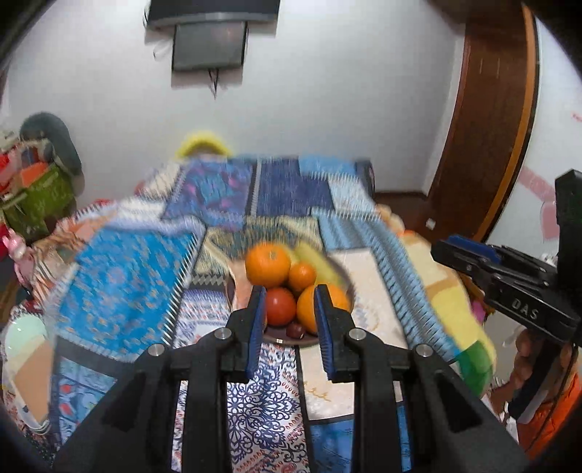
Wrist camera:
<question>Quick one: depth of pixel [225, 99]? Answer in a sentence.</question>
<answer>In camera coordinates, pixel [225, 99] has a depth of 1.066 m.</answer>
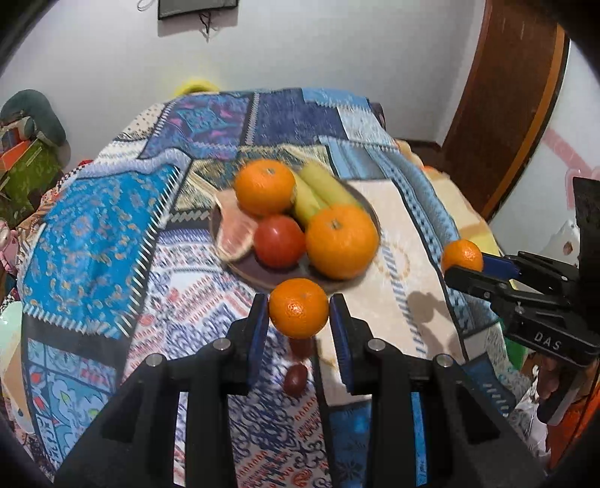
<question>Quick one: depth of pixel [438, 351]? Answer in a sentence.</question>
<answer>In camera coordinates, pixel [438, 351] has a depth of 0.184 m.</answer>
